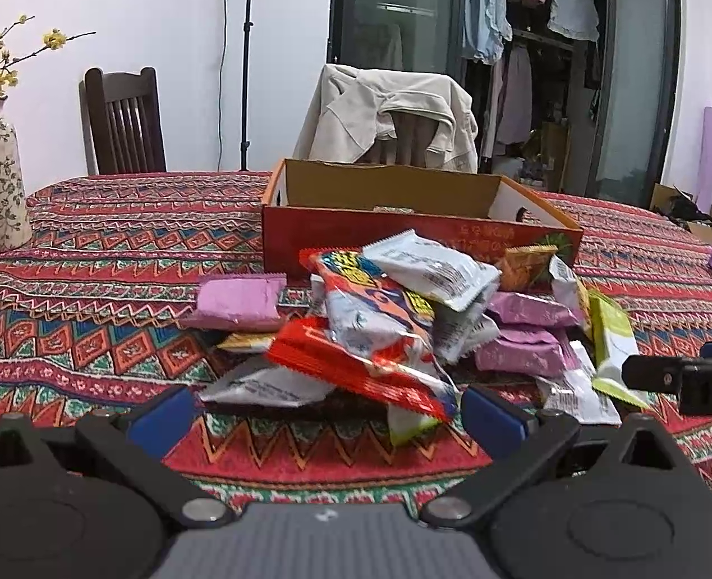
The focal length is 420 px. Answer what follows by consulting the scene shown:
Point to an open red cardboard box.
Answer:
(424, 229)

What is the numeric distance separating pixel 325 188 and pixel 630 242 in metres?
0.518

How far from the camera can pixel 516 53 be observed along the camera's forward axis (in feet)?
9.475

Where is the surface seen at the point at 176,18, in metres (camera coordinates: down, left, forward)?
(-0.932, 0.601, 1.124)

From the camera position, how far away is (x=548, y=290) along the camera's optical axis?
35.9 centimetres

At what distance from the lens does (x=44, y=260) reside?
378 mm

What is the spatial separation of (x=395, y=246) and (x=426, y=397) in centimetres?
12.9

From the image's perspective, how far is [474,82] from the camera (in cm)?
296.4

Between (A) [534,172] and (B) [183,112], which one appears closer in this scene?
(B) [183,112]

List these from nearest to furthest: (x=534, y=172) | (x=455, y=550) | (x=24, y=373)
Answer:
(x=455, y=550) → (x=24, y=373) → (x=534, y=172)

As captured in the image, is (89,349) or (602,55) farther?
(602,55)

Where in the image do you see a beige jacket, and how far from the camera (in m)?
[387, 118], 1.232 m

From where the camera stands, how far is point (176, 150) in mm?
1337

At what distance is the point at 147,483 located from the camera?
6.3 cm

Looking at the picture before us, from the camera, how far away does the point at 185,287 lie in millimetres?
356

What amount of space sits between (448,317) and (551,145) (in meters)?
4.113

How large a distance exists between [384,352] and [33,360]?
0.247 m

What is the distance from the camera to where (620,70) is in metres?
1.947

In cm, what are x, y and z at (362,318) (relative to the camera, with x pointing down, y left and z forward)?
(1.5, -0.4, 21.9)
